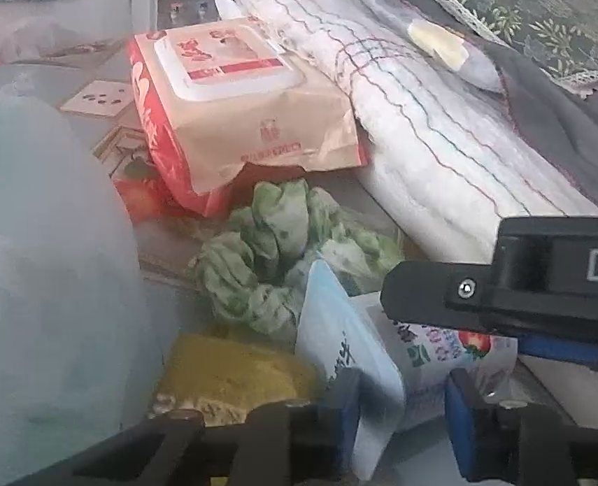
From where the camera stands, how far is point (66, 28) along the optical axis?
1.446 m

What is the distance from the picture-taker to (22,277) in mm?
134

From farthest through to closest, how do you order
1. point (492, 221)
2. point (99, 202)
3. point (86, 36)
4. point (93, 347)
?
point (86, 36)
point (492, 221)
point (99, 202)
point (93, 347)

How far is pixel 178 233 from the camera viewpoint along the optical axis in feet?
0.887

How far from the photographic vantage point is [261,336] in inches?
8.08

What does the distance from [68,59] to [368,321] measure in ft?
1.402

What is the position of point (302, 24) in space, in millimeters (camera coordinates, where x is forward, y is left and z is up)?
(333, 2, 147)

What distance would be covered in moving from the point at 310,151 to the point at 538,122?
137 mm

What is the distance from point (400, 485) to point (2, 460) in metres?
0.124

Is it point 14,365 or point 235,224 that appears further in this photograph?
point 235,224

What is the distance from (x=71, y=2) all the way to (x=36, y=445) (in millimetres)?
1652

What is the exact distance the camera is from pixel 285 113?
0.920 ft

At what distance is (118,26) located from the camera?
1.534 m

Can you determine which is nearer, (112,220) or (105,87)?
(112,220)

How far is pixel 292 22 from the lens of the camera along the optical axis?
1.109ft

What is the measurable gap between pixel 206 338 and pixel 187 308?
0.047 meters

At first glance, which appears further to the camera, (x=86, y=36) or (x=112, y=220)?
(x=86, y=36)

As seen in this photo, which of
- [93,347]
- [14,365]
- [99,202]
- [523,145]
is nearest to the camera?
[14,365]

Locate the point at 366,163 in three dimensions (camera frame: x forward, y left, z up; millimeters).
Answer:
(291, -37, 45)

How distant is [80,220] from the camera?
0.524ft

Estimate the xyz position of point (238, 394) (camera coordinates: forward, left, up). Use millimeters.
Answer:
(167, 21, -49)

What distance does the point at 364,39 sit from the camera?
12.41 inches
